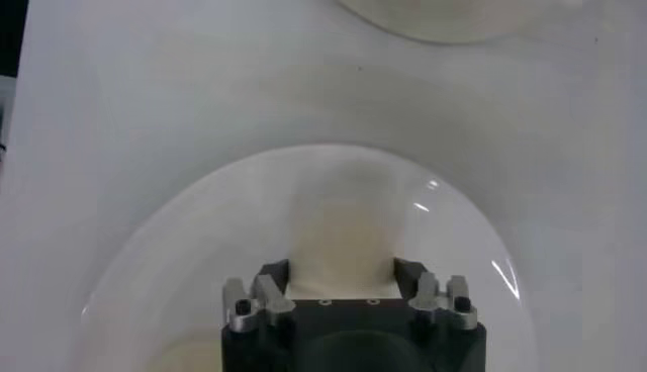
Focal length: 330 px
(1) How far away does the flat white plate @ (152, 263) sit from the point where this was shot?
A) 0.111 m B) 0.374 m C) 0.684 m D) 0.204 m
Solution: D)
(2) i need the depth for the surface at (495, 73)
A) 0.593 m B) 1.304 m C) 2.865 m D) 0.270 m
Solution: D)
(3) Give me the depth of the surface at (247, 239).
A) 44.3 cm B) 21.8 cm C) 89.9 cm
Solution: B)
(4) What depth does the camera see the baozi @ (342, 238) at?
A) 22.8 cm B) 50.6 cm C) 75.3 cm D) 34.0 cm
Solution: A)
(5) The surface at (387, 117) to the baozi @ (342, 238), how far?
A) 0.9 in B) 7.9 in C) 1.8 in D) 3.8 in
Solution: D)
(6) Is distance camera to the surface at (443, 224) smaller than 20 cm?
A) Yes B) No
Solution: B)
